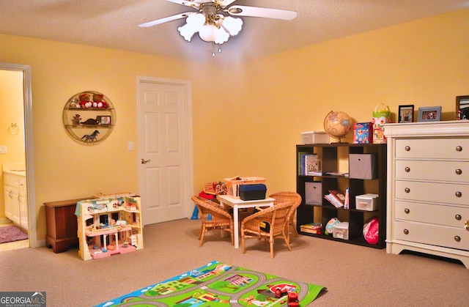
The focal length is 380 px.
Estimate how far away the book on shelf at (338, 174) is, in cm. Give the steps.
Edges: (325, 173), (348, 175)
True span ≈ 29.3 cm
Span in the image = √((348 − 325)² + (175 − 173)²) = 23 px
Depth = focal length × true span / span in the image = 380 × 29.3 / 23 = 484.1 cm
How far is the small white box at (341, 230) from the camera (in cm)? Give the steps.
Edges: (340, 222), (340, 239)
True span ≈ 20.9 cm
Span in the image = 239 − 222 = 17 px
Depth = focal length × true span / span in the image = 380 × 20.9 / 17 = 467.2 cm
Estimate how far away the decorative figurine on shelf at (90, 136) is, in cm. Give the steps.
Edges: (82, 140), (99, 132)
True span ≈ 25.7 cm
Span in the image = √((99 − 82)² + (140 − 132)²) = 19 px
Depth = focal length × true span / span in the image = 380 × 25.7 / 19 = 514.0 cm
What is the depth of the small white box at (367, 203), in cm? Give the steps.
Edges: (355, 202), (378, 202)
True span ≈ 26.6 cm
Span in the image = 378 − 355 = 23 px
Depth = focal length × true span / span in the image = 380 × 26.6 / 23 = 439.5 cm
